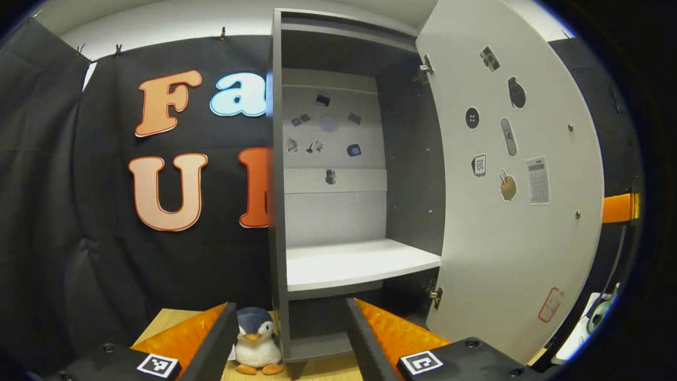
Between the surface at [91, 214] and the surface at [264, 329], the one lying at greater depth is the surface at [91, 214].
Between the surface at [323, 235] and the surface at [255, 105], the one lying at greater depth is the surface at [255, 105].
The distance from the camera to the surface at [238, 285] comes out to 29.5 inches.
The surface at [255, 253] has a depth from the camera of 30.2 inches.
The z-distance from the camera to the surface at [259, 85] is 32.5 inches.
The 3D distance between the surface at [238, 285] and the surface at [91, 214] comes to 27.2 inches.
